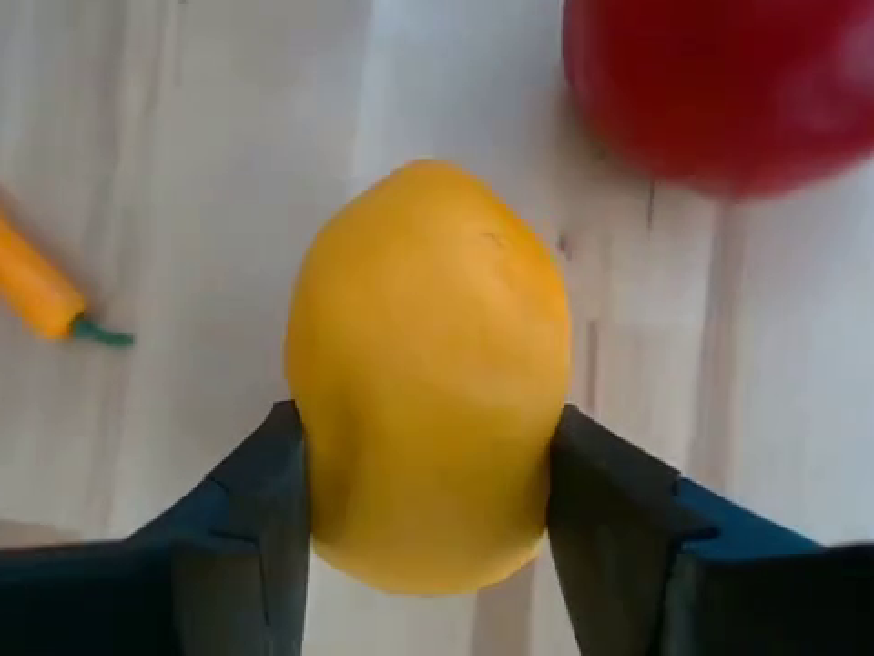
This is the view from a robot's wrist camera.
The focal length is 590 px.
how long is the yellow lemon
7.3 cm
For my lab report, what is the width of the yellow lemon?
4.5 cm
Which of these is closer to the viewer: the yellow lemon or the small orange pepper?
the yellow lemon
